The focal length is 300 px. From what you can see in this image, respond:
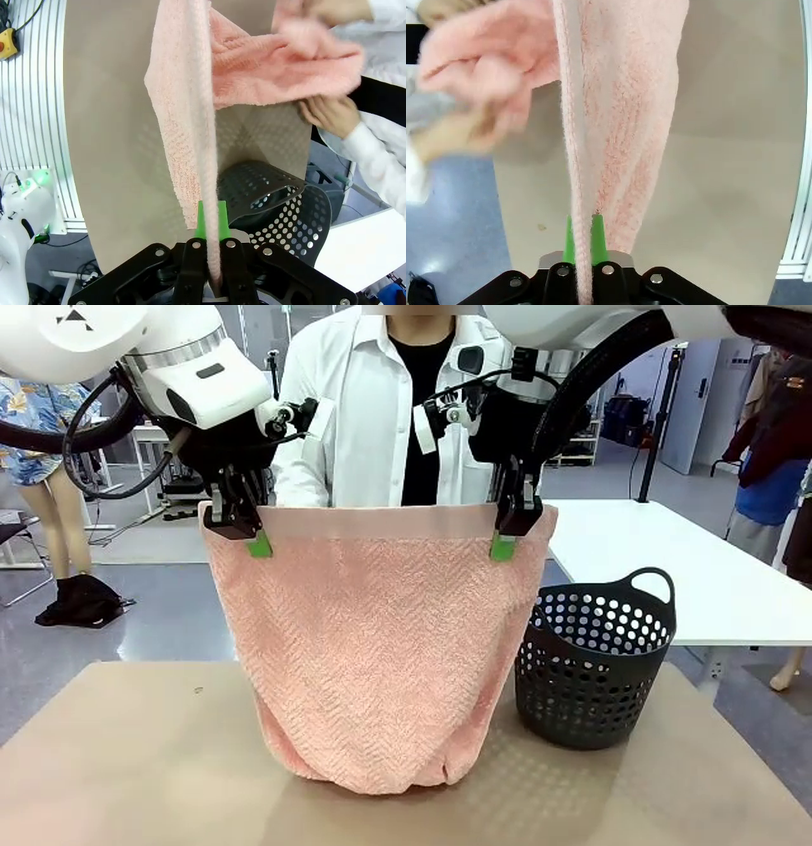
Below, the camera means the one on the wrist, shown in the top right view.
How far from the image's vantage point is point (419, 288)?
2.184 meters

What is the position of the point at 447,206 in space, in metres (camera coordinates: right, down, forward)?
(-1.132, 0.384, 1.906)

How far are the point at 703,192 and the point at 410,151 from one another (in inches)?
18.47

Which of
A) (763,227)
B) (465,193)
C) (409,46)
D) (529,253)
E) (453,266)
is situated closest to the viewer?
(409,46)

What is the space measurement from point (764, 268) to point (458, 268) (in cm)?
226.4

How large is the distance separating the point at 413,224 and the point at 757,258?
2.514m

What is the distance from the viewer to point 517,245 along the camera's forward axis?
0.657 m

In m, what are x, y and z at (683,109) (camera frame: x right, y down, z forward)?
(0.122, -0.070, 0.482)

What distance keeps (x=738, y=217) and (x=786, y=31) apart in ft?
1.075

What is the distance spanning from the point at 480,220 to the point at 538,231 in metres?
1.432

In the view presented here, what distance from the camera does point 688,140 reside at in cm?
49.3

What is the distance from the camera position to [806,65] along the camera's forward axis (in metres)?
0.518

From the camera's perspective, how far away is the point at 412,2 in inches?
15.12

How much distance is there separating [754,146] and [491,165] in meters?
1.547

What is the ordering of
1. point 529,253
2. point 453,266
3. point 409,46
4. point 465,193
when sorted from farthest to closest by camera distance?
point 453,266, point 465,193, point 529,253, point 409,46

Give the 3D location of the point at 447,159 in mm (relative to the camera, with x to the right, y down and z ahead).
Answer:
(-1059, 47, 1791)

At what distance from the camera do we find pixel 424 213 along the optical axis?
6.625ft

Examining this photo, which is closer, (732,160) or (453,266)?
(732,160)

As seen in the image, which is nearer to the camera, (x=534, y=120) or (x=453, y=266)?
(x=534, y=120)

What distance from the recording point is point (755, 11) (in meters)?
0.406

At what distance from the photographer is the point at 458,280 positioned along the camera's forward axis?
2121 mm

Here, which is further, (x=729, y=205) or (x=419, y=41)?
(x=729, y=205)

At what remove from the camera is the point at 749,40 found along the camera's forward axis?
0.423 m
